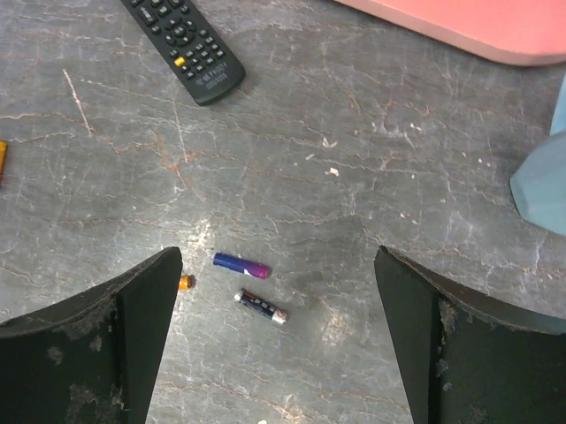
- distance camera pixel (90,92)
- 301 mm.
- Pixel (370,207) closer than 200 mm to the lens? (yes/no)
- No.
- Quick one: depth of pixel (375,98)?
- 287 mm.
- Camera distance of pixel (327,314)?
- 268 mm.
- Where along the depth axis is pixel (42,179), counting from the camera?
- 294 mm.
